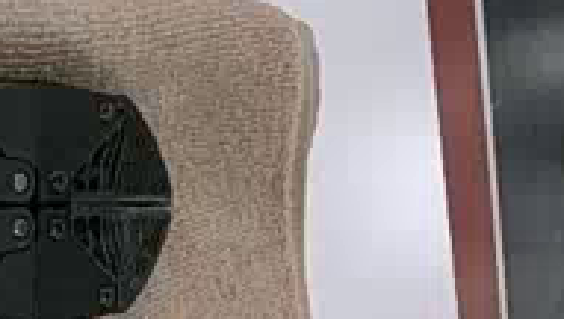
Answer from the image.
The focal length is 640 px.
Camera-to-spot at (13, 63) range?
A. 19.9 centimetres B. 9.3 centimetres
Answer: A
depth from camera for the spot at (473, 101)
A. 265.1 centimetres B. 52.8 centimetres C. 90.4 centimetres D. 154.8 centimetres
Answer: A
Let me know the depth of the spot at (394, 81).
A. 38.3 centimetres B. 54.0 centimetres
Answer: A
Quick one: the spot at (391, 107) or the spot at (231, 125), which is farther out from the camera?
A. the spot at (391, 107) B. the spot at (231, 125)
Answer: A
